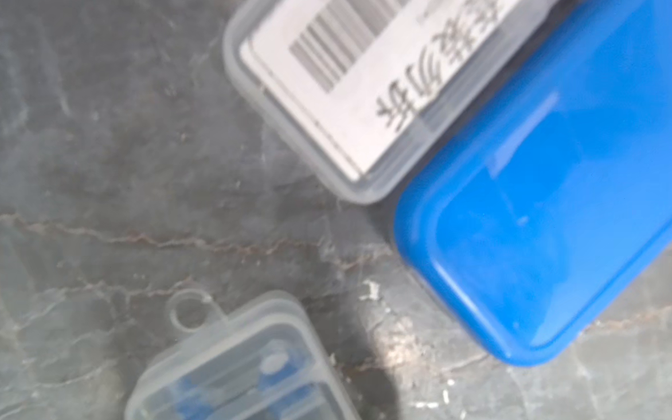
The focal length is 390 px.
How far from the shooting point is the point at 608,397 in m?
0.119

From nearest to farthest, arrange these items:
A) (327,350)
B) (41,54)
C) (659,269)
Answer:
1. (41,54)
2. (327,350)
3. (659,269)

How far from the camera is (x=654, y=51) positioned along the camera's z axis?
0.085 metres

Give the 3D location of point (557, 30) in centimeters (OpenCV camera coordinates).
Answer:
(4.4, -3.4, 8.5)

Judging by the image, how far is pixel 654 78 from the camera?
0.282 ft

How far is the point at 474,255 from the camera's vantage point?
0.082 m

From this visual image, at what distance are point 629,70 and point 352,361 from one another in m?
0.083

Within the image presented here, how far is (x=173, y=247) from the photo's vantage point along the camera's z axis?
3.28 inches

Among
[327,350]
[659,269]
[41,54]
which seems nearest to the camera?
[41,54]

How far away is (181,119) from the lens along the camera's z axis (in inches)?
3.18

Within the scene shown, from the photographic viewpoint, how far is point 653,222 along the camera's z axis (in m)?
0.091

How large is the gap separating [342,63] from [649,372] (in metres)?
0.125

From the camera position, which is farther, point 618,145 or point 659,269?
point 659,269

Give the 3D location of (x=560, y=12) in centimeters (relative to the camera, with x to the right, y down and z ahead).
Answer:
(4.6, -3.8, 8.8)

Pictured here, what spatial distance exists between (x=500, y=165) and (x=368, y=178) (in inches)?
1.07

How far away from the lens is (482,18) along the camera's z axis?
0.075 metres

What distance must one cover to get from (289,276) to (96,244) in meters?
0.044

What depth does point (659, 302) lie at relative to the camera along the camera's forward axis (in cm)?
11.8

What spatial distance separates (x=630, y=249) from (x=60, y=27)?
0.417 ft

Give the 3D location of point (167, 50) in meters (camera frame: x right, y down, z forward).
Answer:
(-0.035, -0.031, 0.079)

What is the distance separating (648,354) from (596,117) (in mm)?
78

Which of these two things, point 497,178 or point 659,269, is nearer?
point 497,178
